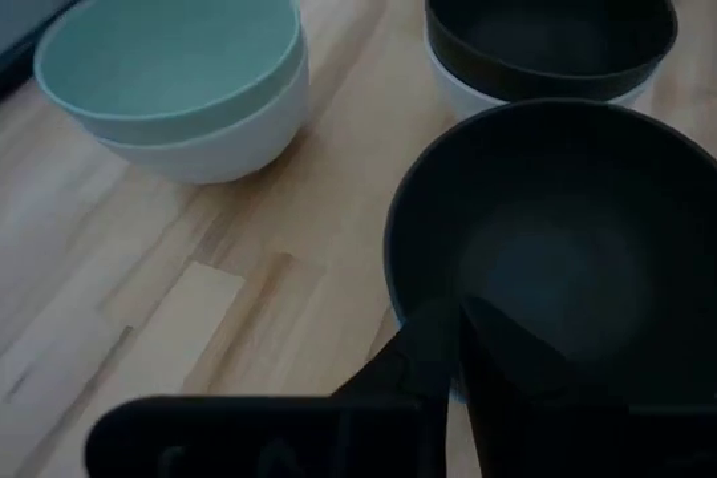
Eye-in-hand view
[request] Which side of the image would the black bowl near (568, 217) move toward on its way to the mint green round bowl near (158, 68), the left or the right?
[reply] left
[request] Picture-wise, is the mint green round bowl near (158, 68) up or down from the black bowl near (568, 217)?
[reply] up
